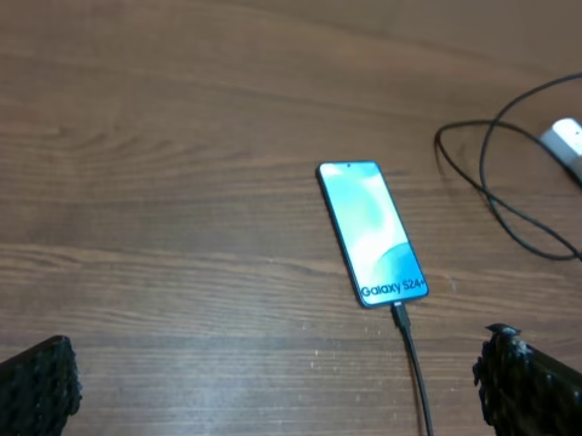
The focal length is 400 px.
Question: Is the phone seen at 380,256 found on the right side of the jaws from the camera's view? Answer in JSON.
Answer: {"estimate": true}

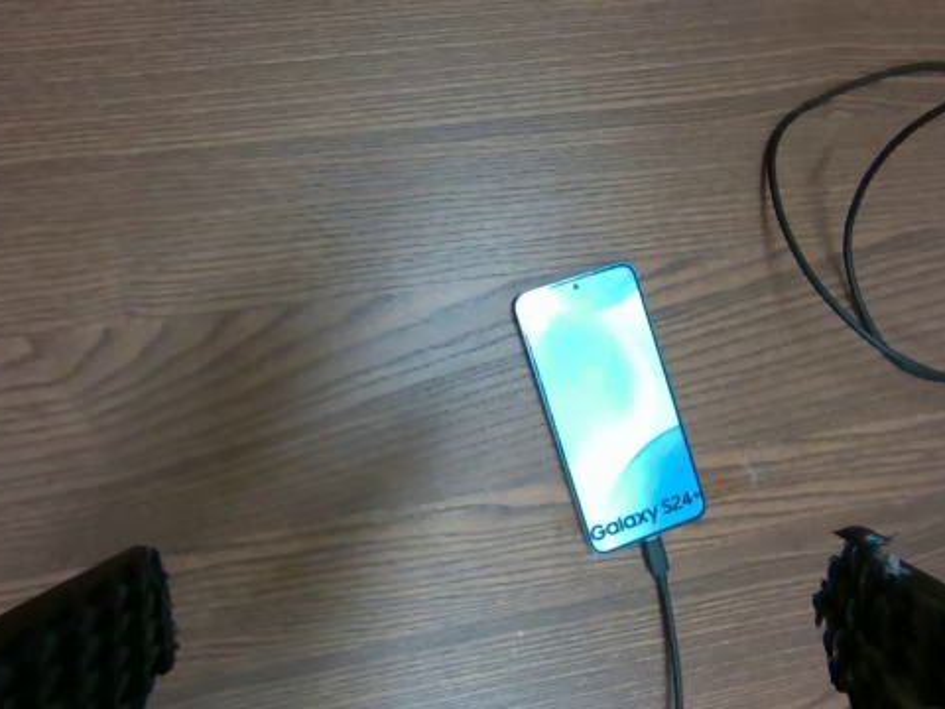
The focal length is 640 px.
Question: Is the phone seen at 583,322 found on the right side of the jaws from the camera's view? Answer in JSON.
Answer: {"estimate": true}

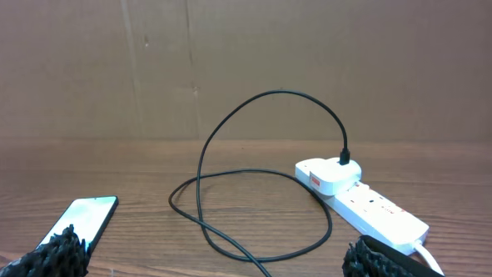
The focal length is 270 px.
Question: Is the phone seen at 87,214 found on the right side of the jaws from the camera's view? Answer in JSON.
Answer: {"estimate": false}

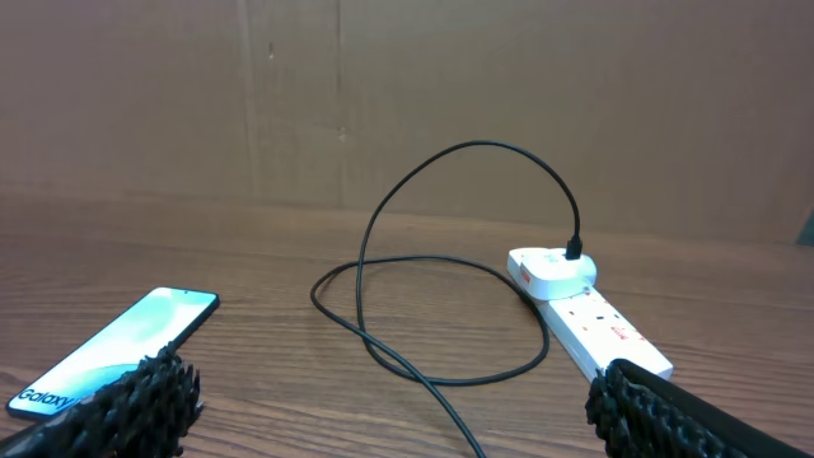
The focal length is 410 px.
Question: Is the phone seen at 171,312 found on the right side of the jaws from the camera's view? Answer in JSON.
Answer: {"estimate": false}

